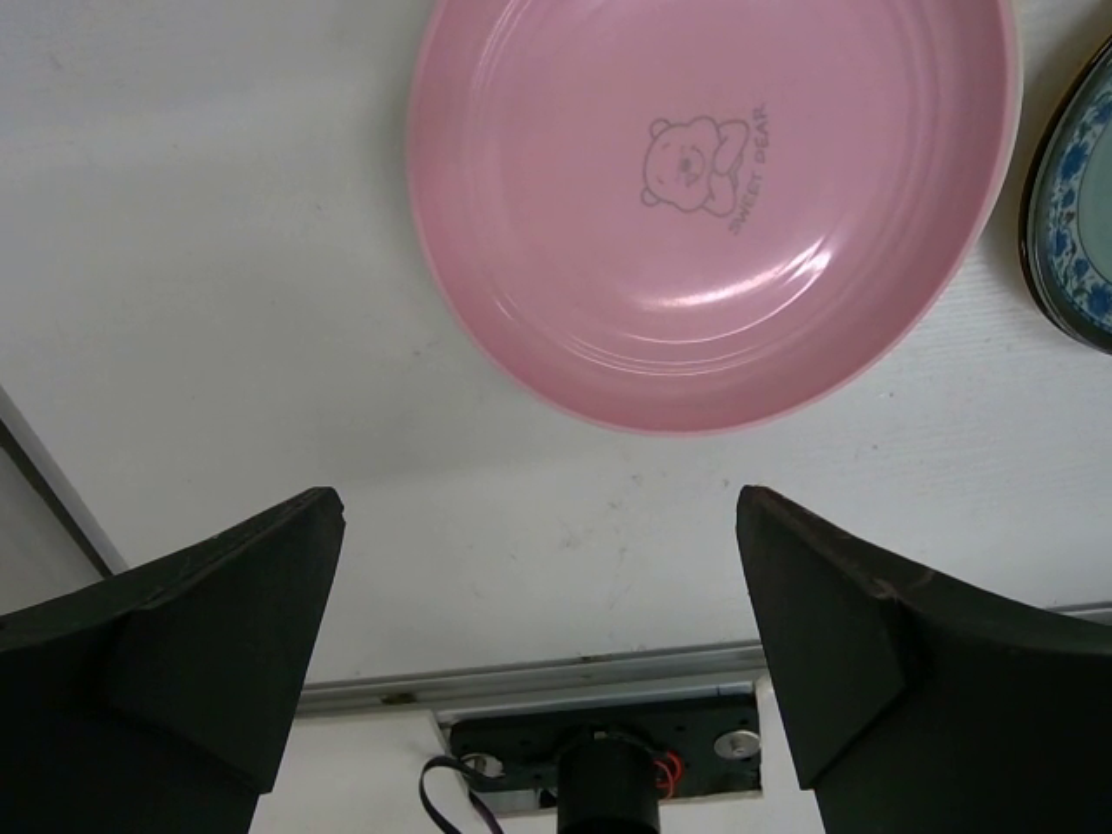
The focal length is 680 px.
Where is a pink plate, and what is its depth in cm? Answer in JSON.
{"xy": [688, 207], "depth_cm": 25.1}
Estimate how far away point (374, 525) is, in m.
0.354
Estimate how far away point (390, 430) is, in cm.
32.3
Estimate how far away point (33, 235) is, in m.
0.277
